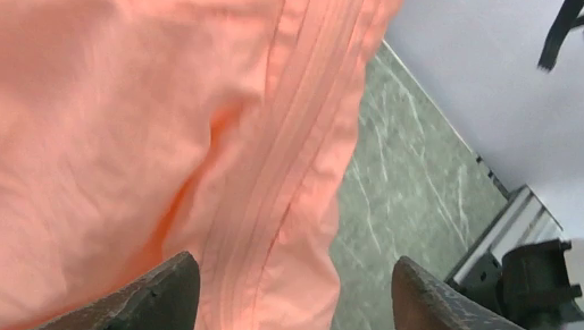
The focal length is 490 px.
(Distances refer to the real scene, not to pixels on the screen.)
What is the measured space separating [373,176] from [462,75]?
0.896ft

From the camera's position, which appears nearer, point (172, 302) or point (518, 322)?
point (172, 302)

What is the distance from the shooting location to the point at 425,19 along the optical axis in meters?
0.769

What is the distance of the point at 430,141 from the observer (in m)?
0.702

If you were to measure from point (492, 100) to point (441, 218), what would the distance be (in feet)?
0.763

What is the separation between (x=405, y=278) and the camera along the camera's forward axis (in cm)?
12.7

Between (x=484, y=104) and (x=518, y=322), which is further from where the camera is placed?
(x=484, y=104)

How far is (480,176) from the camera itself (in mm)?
722

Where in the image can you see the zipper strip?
[289, 191]

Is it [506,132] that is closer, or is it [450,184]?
[450,184]

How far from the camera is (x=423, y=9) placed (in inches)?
30.10

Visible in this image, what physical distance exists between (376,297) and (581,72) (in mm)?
425

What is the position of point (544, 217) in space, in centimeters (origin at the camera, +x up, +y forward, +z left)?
(-8.2, 74.6, -39.7)

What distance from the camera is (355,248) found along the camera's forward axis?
537 millimetres

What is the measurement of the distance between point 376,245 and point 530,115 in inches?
13.68

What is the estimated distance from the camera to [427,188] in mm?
647

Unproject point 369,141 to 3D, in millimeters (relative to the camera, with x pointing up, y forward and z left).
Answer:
(30, 637, -101)

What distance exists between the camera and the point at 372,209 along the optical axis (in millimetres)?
579
